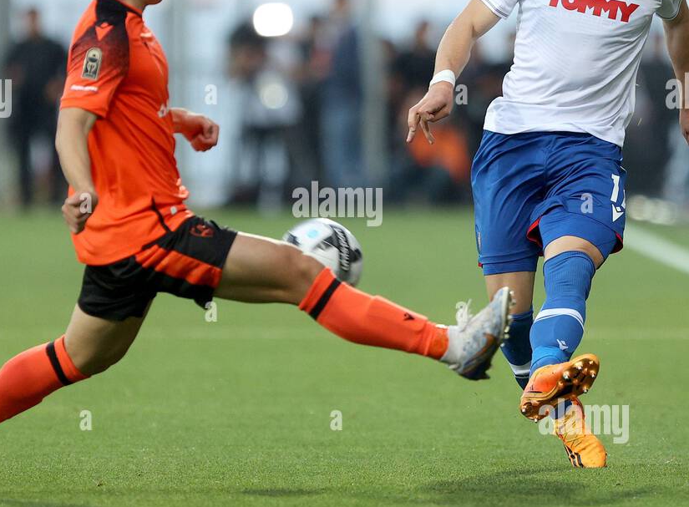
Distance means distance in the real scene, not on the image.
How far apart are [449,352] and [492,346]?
5.4 inches

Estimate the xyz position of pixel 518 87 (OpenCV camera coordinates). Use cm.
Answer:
(65, -62, 656)

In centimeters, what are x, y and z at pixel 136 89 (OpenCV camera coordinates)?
(-65, -52, 555)

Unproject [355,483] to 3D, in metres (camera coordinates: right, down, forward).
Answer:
(0.04, 0.78, 5.99)

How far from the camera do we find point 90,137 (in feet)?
18.3

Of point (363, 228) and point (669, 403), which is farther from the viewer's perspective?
point (363, 228)

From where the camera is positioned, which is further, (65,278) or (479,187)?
(65,278)

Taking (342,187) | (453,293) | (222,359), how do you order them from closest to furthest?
(222,359), (453,293), (342,187)

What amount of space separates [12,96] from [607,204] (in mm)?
17147

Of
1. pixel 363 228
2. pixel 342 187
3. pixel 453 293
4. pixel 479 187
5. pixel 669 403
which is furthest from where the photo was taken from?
pixel 342 187

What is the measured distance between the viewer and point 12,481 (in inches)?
237

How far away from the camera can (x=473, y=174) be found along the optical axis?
6719 millimetres

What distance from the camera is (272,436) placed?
7.05 m

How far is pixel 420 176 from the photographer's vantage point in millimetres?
23155

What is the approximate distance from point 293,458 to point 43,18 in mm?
17674

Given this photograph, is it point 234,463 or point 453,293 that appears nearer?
point 234,463

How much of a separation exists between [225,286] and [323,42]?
56.8 ft

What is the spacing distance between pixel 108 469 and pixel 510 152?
73.0 inches

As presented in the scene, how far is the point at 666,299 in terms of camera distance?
41.5ft

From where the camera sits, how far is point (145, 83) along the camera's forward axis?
219 inches

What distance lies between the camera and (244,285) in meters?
5.52

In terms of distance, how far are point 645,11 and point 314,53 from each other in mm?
16392

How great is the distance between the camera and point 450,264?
15.2 m
